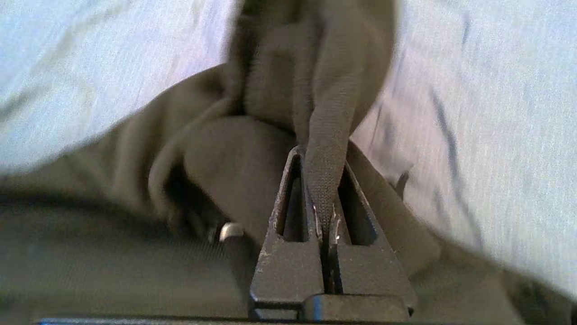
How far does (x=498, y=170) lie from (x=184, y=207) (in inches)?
10.33

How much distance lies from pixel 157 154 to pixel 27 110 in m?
0.139

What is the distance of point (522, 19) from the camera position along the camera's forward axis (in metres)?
0.293

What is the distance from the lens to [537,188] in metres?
0.246

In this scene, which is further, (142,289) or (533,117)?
(533,117)

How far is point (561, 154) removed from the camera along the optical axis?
0.833 feet

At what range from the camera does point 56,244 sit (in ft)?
0.645

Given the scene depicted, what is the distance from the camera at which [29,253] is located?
19.3 centimetres

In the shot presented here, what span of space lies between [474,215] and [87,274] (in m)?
0.294

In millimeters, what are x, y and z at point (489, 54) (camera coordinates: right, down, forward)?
(197, -108, 284)

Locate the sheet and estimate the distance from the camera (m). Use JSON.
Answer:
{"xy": [496, 90], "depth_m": 0.273}

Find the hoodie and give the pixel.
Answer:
(324, 113)

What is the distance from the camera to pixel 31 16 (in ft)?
0.887

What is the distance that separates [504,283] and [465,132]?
128mm

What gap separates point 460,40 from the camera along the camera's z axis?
0.289m

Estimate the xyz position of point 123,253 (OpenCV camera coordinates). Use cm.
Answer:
(-11.4, 6.1, 19.8)

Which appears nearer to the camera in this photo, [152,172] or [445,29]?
[152,172]

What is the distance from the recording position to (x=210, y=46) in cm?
26.5
